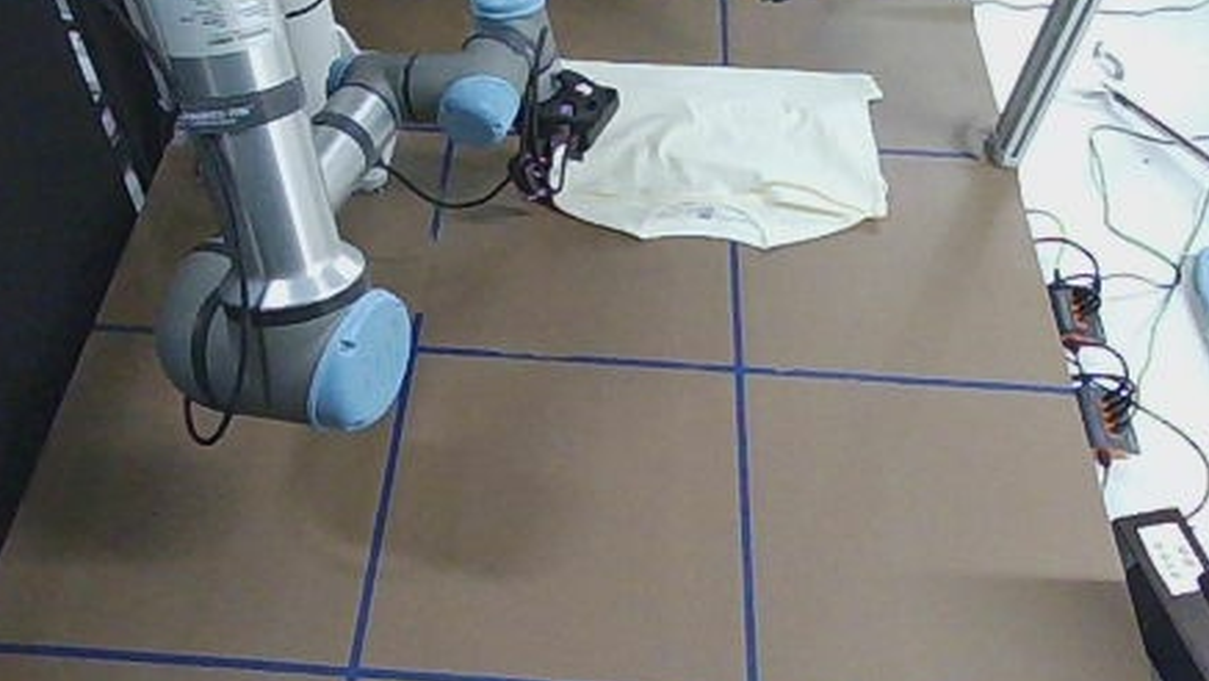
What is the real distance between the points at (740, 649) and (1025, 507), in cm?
37.1
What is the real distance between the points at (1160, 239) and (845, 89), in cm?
51.2
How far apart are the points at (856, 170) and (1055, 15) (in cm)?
29.6
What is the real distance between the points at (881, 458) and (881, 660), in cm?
24.1
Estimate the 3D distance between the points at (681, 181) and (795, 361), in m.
0.325
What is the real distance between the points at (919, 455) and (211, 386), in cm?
78.0
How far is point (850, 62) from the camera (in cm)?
157.5
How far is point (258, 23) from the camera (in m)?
0.686
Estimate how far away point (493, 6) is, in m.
1.068
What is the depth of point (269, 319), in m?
0.772
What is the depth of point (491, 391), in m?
1.216
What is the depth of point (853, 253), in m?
1.347
